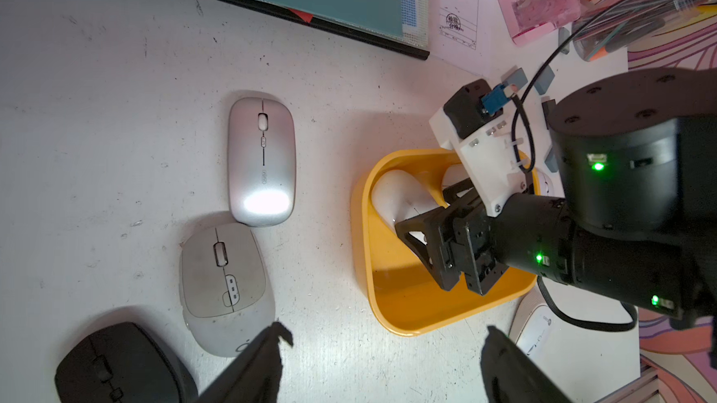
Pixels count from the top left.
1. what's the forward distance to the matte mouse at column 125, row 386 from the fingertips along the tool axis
Around 2.0 inches.
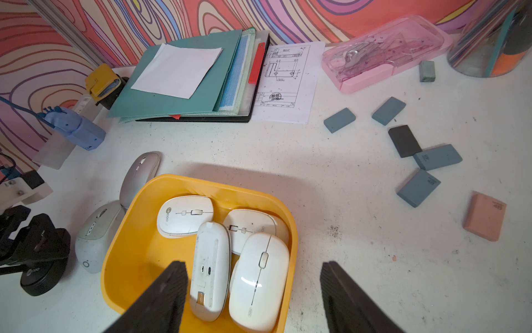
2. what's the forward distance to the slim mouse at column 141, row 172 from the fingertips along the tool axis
Around 10.0 inches.
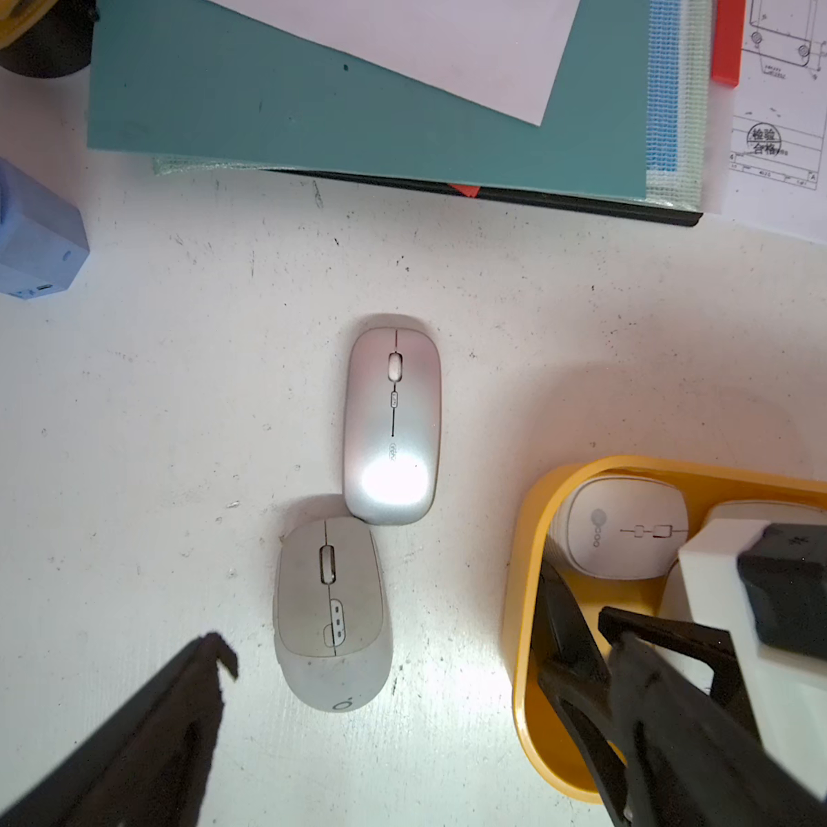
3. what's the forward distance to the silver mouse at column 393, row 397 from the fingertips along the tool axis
Around 7.0 inches.
